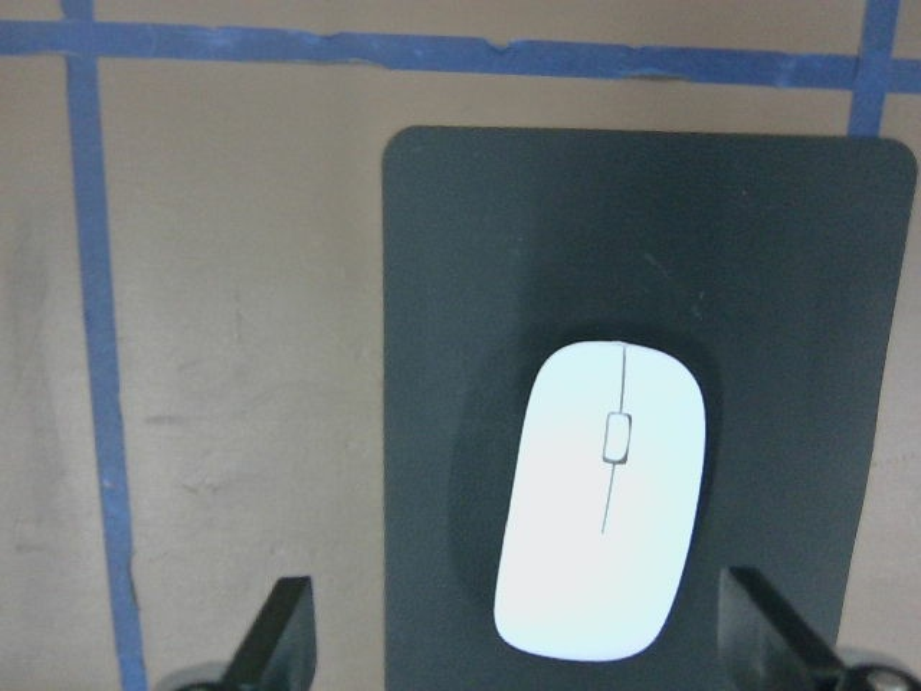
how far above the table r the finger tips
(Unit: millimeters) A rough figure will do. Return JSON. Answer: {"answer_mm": 70}
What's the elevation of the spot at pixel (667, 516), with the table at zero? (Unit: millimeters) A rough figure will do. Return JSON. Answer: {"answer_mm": 22}
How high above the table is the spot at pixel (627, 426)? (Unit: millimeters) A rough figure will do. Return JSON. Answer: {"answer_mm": 20}
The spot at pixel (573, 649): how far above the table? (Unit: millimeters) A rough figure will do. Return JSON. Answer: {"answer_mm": 16}
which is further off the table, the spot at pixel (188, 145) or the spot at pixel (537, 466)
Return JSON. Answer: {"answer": "spot at pixel (537, 466)"}
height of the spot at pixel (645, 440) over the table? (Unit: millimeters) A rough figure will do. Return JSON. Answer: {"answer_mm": 21}
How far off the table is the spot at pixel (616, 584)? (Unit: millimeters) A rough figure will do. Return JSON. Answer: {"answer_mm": 21}
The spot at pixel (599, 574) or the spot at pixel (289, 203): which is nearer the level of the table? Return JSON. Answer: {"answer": "spot at pixel (289, 203)"}
